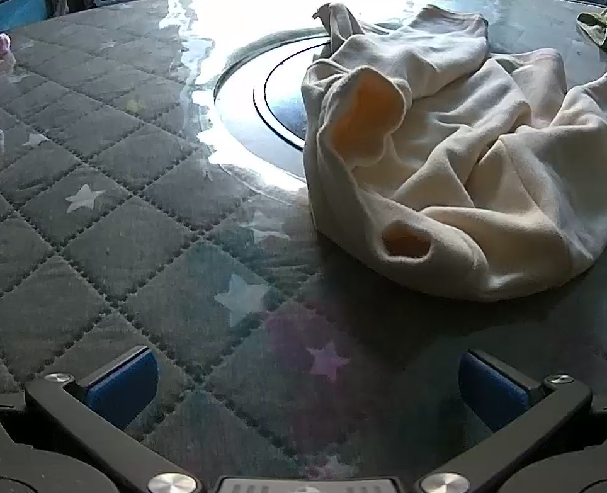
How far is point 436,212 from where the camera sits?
0.678 ft

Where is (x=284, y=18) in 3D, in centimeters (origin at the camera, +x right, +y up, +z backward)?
(-2.0, 24.1, -45.6)

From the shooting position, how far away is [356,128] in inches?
7.87

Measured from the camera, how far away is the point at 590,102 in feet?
0.92

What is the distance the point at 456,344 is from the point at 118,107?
0.28 meters

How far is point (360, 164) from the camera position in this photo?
20.5cm

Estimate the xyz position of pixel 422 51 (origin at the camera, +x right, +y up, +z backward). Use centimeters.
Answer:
(9.5, 15.4, -34.2)

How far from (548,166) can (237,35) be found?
0.32m

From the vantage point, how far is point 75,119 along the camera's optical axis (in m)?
0.31

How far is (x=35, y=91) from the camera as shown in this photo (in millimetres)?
356

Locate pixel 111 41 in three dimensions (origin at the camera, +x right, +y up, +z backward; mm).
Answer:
(-205, 217, -435)

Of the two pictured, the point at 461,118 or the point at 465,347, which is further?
the point at 461,118

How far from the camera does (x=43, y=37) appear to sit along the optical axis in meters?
0.48

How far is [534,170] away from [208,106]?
0.22 metres

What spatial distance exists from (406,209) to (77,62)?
0.37m

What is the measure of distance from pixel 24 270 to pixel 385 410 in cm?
18.1

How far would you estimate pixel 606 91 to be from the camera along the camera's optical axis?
1.056ft

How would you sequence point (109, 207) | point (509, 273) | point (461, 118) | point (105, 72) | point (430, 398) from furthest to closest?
point (105, 72)
point (461, 118)
point (109, 207)
point (509, 273)
point (430, 398)

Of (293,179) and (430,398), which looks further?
(293,179)

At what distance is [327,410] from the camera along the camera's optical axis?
159 mm

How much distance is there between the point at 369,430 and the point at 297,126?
7.87 inches

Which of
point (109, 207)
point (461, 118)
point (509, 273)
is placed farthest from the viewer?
point (461, 118)

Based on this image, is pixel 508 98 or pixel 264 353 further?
pixel 508 98
